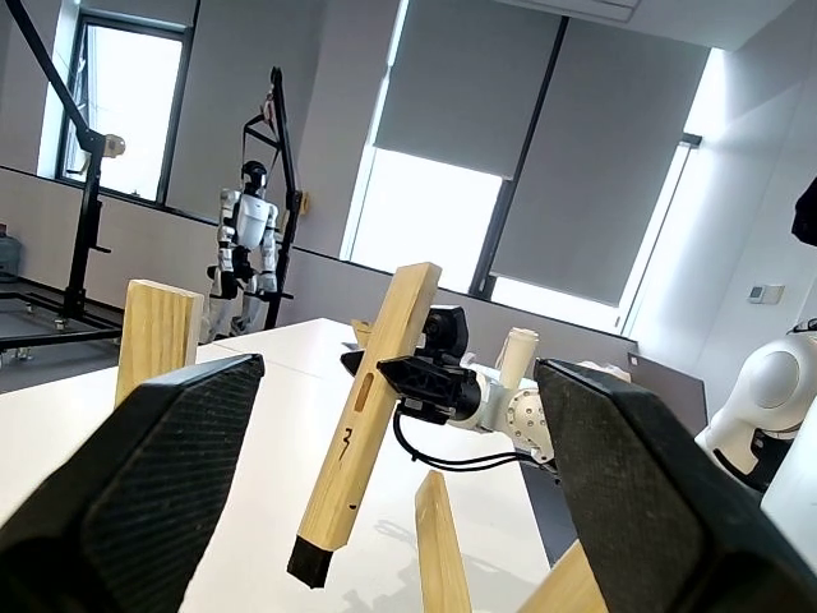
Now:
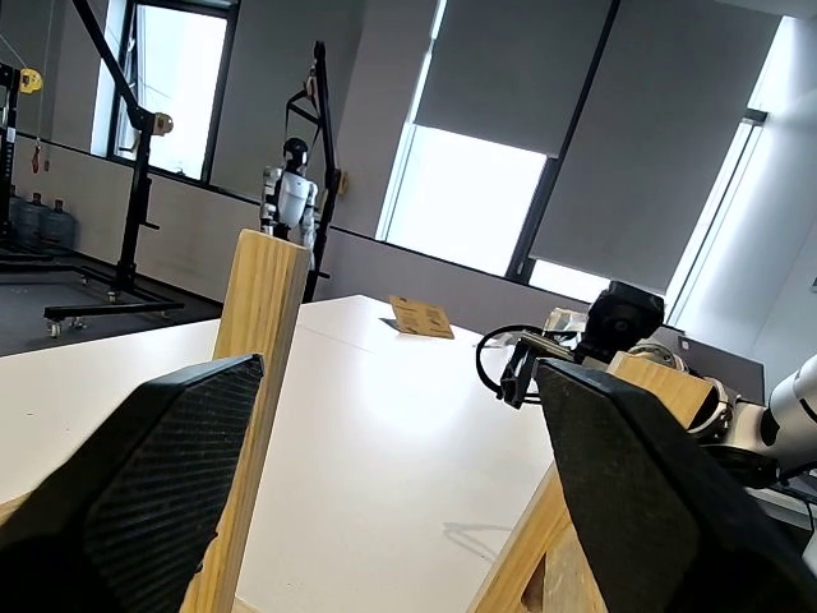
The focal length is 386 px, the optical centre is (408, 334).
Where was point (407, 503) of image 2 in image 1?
[360, 549]
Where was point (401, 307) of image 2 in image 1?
[363, 330]
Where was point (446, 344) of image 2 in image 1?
hidden
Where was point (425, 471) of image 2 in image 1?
[381, 511]
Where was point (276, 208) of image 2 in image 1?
[234, 231]
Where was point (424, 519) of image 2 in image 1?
[377, 564]
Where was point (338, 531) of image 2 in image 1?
[285, 589]
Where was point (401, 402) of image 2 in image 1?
hidden
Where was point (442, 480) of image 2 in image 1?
[398, 519]
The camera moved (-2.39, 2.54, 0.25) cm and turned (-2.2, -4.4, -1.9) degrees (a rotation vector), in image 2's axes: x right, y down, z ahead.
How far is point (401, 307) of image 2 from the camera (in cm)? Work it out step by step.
Match in image 1: (363, 330)
Lens distortion: small
Without the rotation = (363, 330) rotated by (2.2, 4.4, 1.9) degrees = (393, 314)
Shift in x = 393 - 401 = -8 px, too small to triangulate
Depth by eye ≈ 116.1 cm
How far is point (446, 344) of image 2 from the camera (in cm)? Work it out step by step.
Match in image 1: hidden, so can't triangulate
Depth by eye ≈ 115.1 cm
